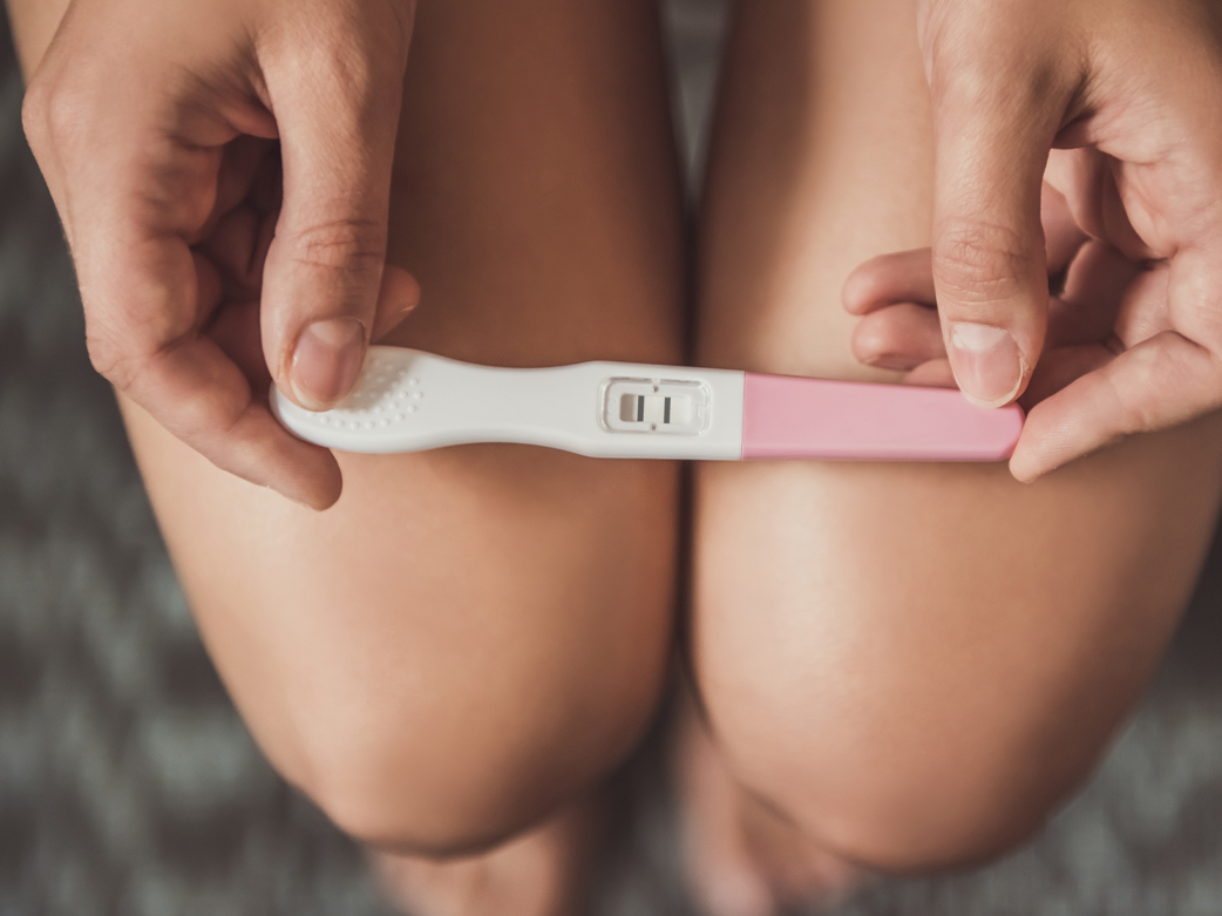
What's the overall length of the pink and white test stick at pixel (647, 414)?
138 mm
What width must the gripper clear to close on the pink and white test stick at pixel (647, 414)?
16 mm
